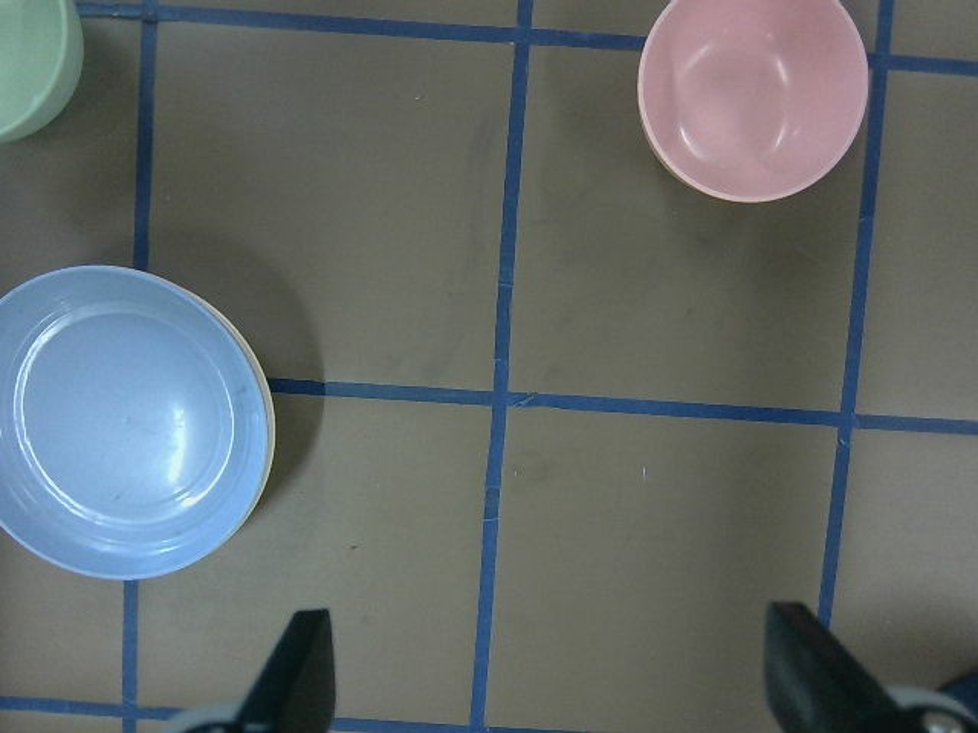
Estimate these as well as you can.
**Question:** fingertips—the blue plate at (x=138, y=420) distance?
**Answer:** roughly 410 mm

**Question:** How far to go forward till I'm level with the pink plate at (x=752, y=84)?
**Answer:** Still 321 mm.

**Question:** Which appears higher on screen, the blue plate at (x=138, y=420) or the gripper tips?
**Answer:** The blue plate at (x=138, y=420) is higher in the picture.

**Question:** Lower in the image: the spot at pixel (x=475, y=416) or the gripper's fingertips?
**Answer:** In the image, the gripper's fingertips appear lower than the spot at pixel (x=475, y=416).

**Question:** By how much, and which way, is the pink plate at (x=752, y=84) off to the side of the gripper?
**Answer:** 157 mm to the right, approximately.

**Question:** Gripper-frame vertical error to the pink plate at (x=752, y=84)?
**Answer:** Looks like 214 mm up.

